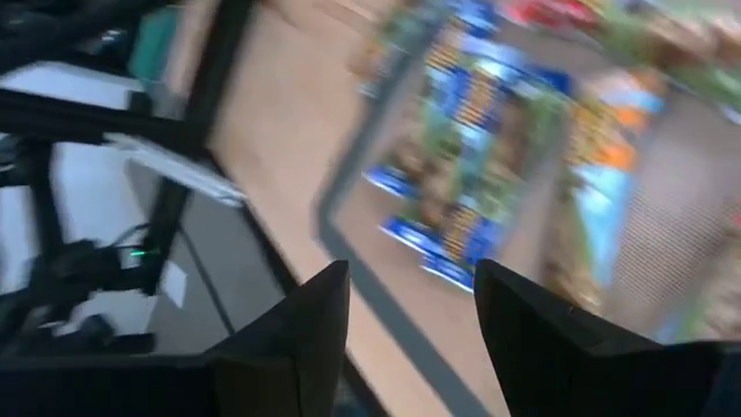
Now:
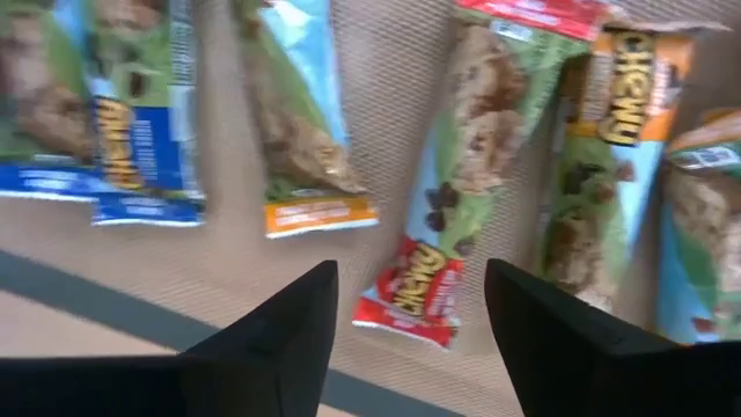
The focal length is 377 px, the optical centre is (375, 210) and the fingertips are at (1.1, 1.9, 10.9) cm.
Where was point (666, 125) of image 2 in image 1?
out of view
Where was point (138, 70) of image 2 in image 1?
[491, 198]
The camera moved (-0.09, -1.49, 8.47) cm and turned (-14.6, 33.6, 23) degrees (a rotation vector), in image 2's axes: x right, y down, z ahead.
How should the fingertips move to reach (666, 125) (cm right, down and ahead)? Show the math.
Match in image 1: out of view, so can't triangulate
Estimated depth ≈ 11.9 cm
Right of the camera = (x - centre x) · depth / focal length = (666 - 375) · 11.9 / 377 = 9.2 cm
Down from the camera = (y - centre y) · depth / focal length = (125 - 210) · 11.9 / 377 = -2.7 cm
Offset = (right, down, depth) - fingertips = (9.2, -2.7, 11.9) - (1.1, 1.9, 10.9) = (8.1, -4.6, 1.0) cm
Between the fingers? no
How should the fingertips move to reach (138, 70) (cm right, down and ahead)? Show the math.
Match in image 1: (491, 198)
Lens distortion: small
Without the rotation = (491, 198) rotated by (14.6, -33.6, -23) degrees = (232, 97)
Disparity in x = 232 - 138 = 94 px
Pixels from centre = 232 - 375 = -143 px
Depth = (focal length · move right - pixels from centre · move ahead) / disparity = (377 · (-0.09) - (-143) · 8.47) / 94 = (-33.93 - (-1211.21)) / 94 = 1177.28 / 94 = 12.5 cm
Right of the camera = (x - centre x) · depth / focal length = (138 - 375) · 12.5 / 377 = -7.9 cm
Down from the camera = (y - centre y) · depth / focal length = (70 - 210) · 12.5 / 377 = -4.6 cm
Offset = (right, down, depth) - fingertips = (-7.9, -4.6, 12.5) - (1.1, 1.9, 10.9) = (-9.0, -6.5, 1.6) cm
Between the fingers? no
